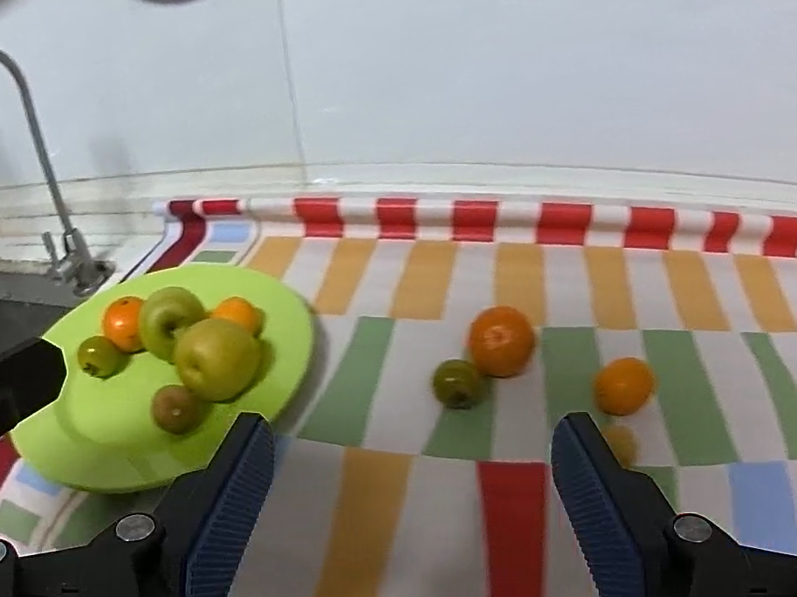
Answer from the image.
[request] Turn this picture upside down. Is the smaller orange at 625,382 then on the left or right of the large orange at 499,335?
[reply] Left
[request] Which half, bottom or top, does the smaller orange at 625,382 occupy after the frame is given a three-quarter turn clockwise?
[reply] Top
